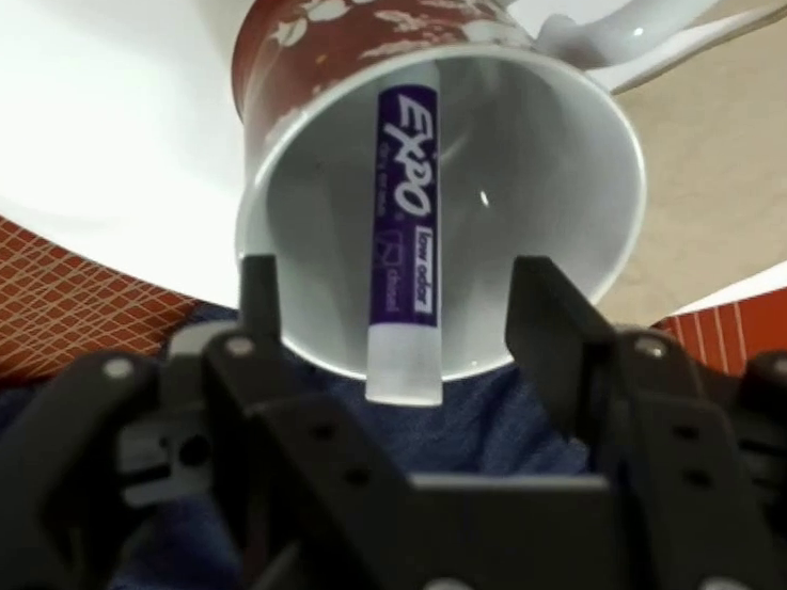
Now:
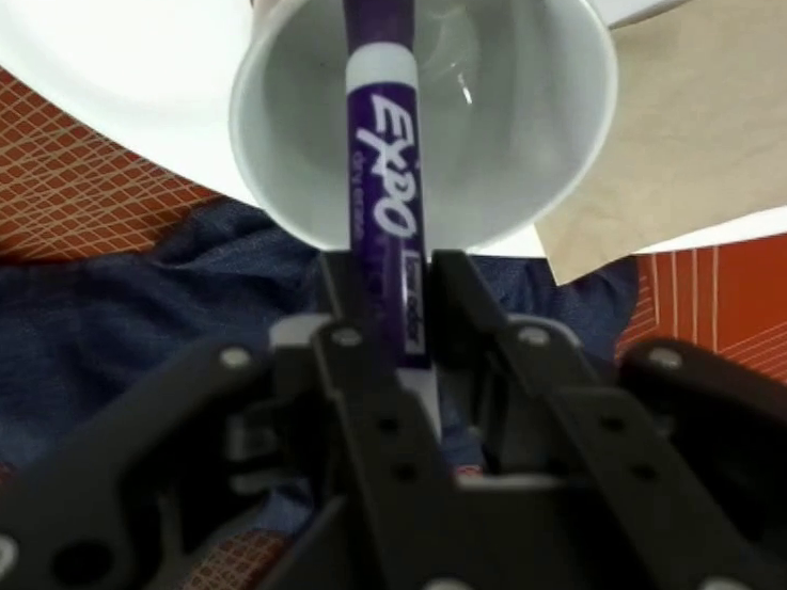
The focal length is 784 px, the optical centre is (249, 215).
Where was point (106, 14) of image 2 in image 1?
[89, 144]
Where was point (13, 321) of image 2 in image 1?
hidden
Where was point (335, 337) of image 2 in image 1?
on the gripper
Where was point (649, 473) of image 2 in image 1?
on the gripper
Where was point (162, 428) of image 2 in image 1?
on the gripper
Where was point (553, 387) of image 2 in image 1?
on the gripper
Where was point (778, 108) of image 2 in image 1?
out of view
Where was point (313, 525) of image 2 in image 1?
on the gripper
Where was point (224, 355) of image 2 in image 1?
on the gripper
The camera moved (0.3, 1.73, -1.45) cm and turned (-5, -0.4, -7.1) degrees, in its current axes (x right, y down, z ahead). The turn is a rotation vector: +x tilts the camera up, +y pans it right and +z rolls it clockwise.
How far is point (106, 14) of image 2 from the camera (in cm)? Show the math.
Match in image 1: (89, 144)
Lens distortion: small
With the camera's turn undone = (89, 144) rotated by (5, 0.4, 7.1) degrees = (107, 55)
Parallax in y = 55 - 14 = 41 px
Pixels from centre = 55 - 215 = -160 px
Depth = (focal length × move down - pixels from centre × move ahead) / parallax = (784 × 1.73 - (-160) × (-1.45)) / 41 = (1356.32 - 232) / 41 = 1124.32 / 41 = 27.4 cm
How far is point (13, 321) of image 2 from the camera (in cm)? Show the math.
Match in image 1: hidden, so can't triangulate
Depth by eye ≈ 68.3 cm
